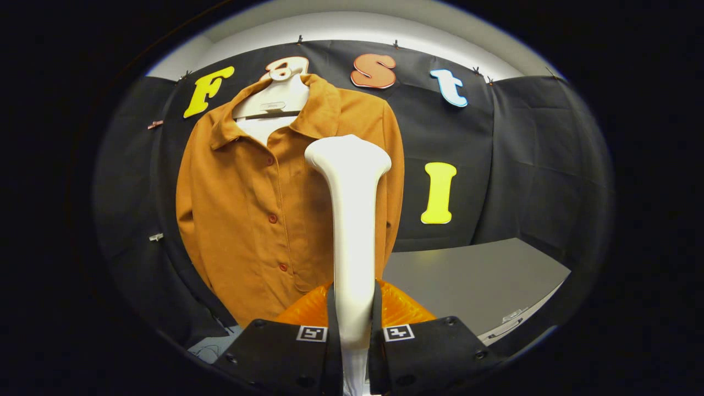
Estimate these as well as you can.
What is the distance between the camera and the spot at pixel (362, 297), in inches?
From where the picture was taken, the spot at pixel (362, 297) is about 4.2 in away.
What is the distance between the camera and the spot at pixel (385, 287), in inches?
From where the picture was taken, the spot at pixel (385, 287) is about 4.7 in away.
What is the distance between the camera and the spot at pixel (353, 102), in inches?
From where the picture was taken, the spot at pixel (353, 102) is about 9.7 in away.
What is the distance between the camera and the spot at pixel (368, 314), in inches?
From where the picture was taken, the spot at pixel (368, 314) is about 4.0 in away.
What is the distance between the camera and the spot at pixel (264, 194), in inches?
From where the picture was taken, the spot at pixel (264, 194) is about 9.7 in away.
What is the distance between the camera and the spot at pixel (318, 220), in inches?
From where the picture was taken, the spot at pixel (318, 220) is about 10.3 in away.
